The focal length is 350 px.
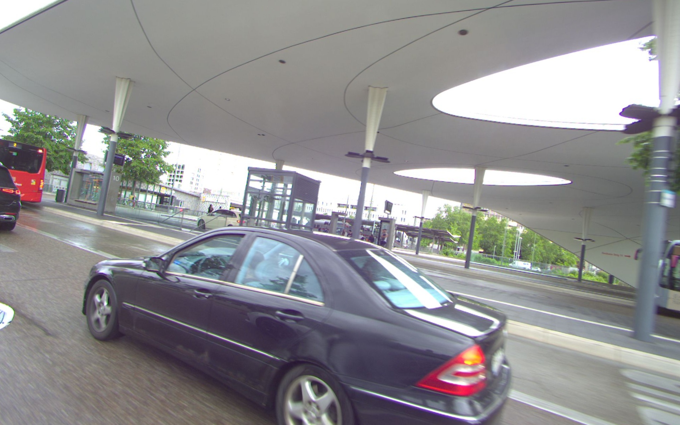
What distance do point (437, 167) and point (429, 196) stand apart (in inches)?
530

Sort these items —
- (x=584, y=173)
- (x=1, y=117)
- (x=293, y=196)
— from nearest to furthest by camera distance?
1. (x=293, y=196)
2. (x=584, y=173)
3. (x=1, y=117)

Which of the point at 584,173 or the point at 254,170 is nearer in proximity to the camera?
the point at 254,170

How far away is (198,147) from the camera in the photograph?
33.1 meters

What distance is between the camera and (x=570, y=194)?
28.0m

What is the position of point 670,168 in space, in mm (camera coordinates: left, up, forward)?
(-6364, 994, 6750)

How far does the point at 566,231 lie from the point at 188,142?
4165 centimetres

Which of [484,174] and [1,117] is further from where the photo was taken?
[1,117]

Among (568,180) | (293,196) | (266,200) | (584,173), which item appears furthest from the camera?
(568,180)

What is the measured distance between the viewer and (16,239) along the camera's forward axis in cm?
891

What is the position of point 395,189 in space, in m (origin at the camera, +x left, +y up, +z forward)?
(-5.84, 3.45, 38.23)

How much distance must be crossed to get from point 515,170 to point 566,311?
51.4ft

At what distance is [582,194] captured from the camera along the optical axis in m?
27.1

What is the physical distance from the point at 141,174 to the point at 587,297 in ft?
159

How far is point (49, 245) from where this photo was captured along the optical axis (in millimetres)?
8718

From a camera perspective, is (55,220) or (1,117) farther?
(1,117)

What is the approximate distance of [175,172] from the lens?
46.4 m

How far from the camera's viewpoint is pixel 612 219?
3459 cm

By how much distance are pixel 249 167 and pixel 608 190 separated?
24.4 m

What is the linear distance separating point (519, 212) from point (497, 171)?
55.3 ft

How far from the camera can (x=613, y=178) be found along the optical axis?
21.2 meters

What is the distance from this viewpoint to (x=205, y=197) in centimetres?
6102

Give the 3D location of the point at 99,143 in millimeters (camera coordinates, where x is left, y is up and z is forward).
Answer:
(31397, 9805, 45337)
